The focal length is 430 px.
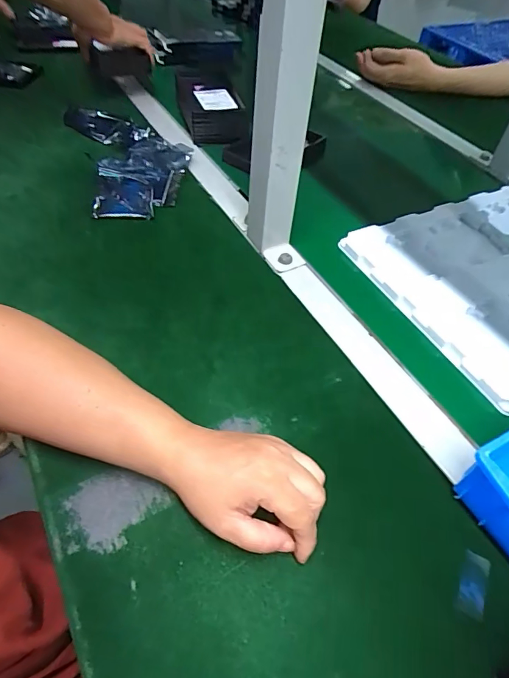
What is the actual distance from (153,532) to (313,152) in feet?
2.022

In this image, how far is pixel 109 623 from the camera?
27.8 cm

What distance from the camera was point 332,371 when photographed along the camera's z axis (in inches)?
16.73

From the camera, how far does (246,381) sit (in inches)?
15.98

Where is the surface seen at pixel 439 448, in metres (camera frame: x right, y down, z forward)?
(0.162, 0.096, 0.378)

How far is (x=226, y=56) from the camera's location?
97.3 cm

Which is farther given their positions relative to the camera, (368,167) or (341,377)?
(368,167)

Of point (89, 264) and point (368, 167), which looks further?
point (368, 167)

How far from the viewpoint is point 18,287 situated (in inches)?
17.93

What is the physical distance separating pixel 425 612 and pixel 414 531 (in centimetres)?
5.4

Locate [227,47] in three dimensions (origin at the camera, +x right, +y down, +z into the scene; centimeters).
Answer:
(-6.2, -66.9, 98.5)

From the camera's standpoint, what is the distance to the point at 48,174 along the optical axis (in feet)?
2.007

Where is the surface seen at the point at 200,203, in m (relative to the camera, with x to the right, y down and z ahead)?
(-0.075, -0.187, 0.593)

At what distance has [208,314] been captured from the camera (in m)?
0.453

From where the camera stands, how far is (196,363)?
1.348 feet

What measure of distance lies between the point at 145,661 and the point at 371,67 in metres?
1.107

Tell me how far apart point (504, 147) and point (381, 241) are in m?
0.332

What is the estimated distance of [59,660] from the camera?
0.273 m

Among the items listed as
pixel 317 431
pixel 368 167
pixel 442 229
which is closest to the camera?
pixel 317 431

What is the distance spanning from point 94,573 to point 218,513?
9.8 centimetres

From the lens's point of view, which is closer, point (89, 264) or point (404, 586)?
point (404, 586)

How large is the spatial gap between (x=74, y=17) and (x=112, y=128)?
15.0cm

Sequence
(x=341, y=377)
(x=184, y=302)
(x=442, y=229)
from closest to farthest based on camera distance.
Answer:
(x=341, y=377) → (x=184, y=302) → (x=442, y=229)
